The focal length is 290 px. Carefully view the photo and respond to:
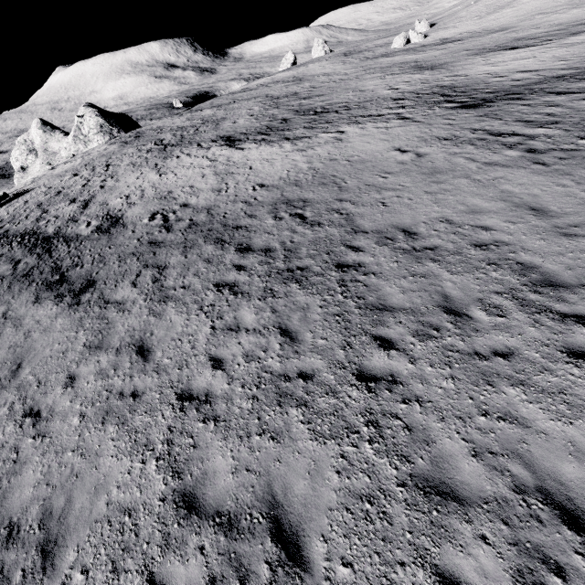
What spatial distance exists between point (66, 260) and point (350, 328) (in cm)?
1400

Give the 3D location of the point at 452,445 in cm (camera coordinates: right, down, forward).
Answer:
(272, 259, 495)

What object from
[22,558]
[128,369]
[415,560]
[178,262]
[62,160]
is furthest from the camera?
[62,160]

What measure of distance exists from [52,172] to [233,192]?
34986mm

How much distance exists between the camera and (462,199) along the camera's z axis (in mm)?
11078

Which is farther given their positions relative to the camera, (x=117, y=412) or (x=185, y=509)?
(x=117, y=412)

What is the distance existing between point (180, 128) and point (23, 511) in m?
43.6

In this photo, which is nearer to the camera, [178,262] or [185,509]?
[185,509]

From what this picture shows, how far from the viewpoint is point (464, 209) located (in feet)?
34.5

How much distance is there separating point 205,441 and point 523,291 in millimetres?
8108

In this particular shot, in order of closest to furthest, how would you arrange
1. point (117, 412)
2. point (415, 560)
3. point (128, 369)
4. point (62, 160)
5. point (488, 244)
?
point (415, 560) → point (117, 412) → point (128, 369) → point (488, 244) → point (62, 160)

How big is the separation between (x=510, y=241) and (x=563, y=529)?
724 cm

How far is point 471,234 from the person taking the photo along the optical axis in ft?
30.6

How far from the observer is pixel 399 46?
59469mm

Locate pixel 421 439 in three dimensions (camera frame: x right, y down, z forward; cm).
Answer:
(226, 257, 512)

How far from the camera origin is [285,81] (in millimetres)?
57188

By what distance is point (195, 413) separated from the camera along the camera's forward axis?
6.37m

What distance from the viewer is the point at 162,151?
29.9 m

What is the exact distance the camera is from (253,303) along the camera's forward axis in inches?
348

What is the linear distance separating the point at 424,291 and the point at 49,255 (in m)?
17.3

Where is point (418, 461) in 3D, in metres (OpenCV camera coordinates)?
(2.10, 2.81, 4.88)

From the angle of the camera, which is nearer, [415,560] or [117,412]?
[415,560]

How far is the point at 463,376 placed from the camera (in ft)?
19.1
